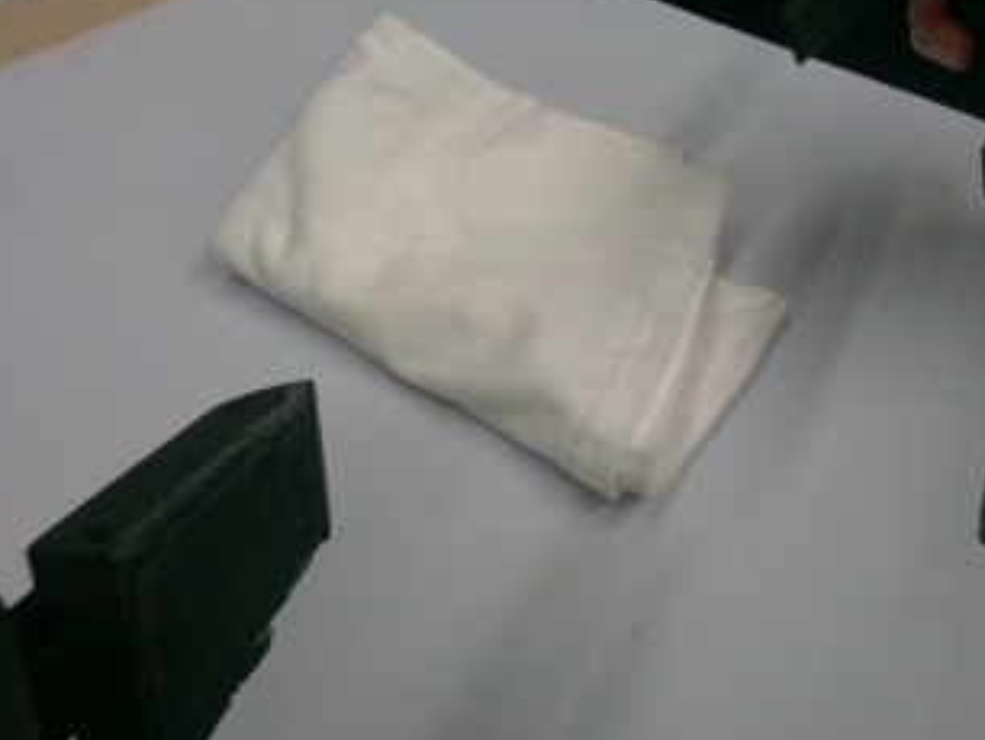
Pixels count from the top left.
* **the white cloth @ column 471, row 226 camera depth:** 0.27 metres
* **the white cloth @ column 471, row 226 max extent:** 0.20 metres
